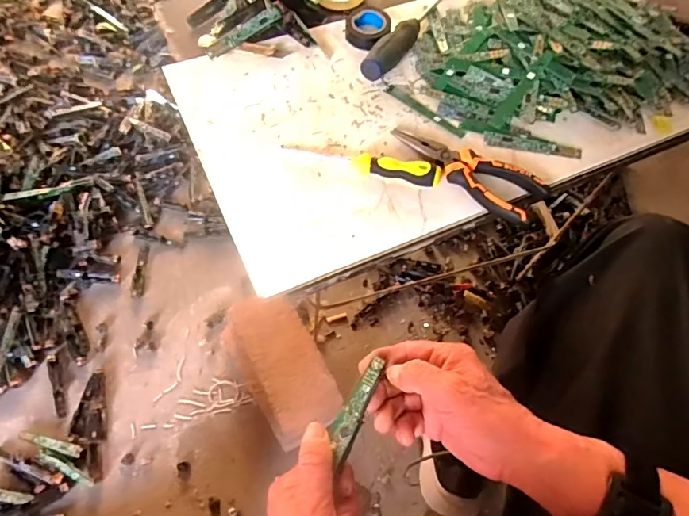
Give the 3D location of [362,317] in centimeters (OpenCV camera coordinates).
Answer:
(3.2, 10.6, 84.9)

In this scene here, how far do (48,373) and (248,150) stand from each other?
1.836 ft

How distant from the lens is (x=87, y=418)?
0.73 m

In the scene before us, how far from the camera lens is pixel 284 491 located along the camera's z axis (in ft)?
1.12

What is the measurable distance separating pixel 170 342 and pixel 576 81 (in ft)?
2.28

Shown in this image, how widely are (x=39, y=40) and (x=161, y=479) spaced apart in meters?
0.95

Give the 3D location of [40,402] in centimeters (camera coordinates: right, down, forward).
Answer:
(-46.8, 22.2, 73.7)

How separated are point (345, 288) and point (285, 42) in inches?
18.39

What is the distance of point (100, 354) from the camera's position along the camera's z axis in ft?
2.57

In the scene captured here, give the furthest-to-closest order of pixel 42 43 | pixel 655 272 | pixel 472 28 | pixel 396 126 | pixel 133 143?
pixel 42 43, pixel 133 143, pixel 472 28, pixel 396 126, pixel 655 272

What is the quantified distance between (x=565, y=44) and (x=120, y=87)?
0.88 metres

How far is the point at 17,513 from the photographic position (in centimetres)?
66.8

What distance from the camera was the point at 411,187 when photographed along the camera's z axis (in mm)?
453

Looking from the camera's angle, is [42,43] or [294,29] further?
[42,43]

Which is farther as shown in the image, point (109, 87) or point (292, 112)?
point (109, 87)

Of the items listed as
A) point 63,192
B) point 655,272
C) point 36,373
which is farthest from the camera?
point 63,192

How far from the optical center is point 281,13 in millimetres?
524

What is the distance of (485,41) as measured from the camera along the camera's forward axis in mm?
512

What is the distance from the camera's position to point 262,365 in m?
0.71

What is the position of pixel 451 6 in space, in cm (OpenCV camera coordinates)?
(12.6, -29.7, 56.3)

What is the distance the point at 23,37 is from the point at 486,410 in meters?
1.22

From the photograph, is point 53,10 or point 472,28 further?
point 53,10

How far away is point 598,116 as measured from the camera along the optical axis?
503 mm
